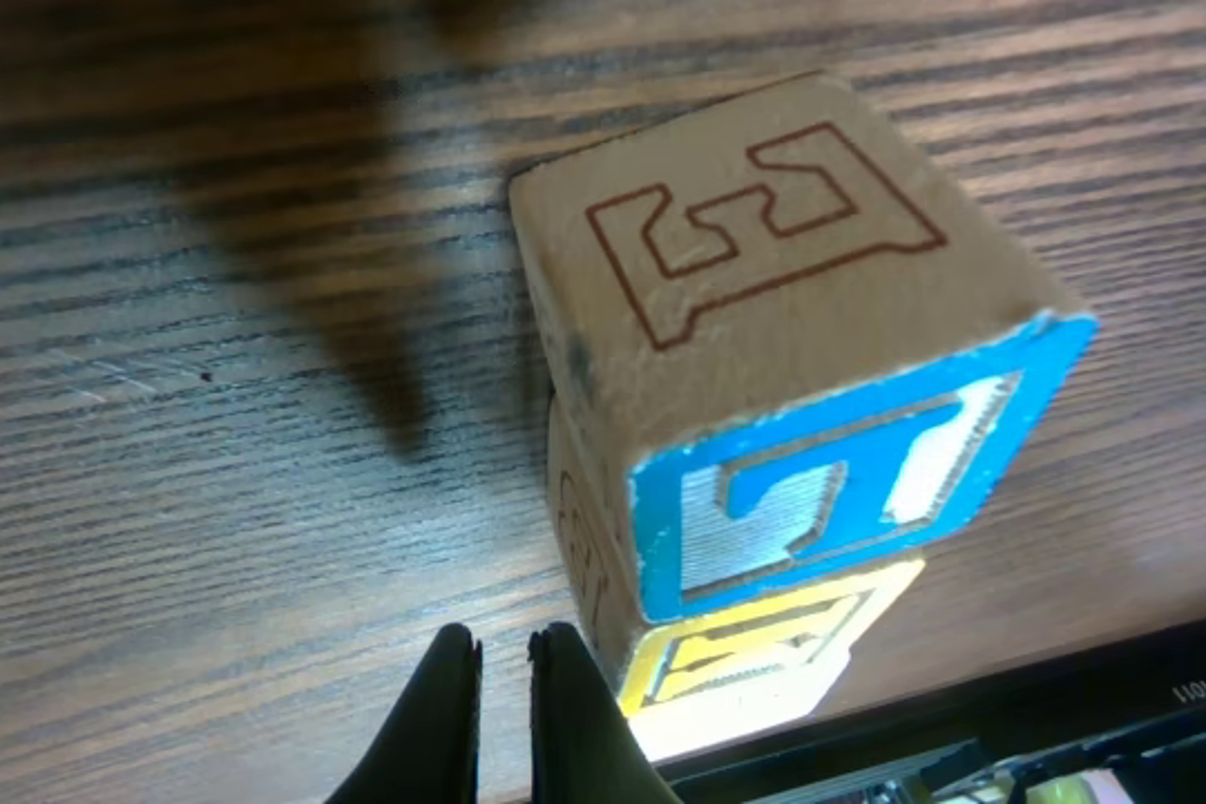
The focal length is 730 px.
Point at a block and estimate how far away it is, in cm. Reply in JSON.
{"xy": [814, 336], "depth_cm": 4.5}
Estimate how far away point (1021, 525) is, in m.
0.16
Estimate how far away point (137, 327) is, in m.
0.07
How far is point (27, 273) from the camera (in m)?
0.06
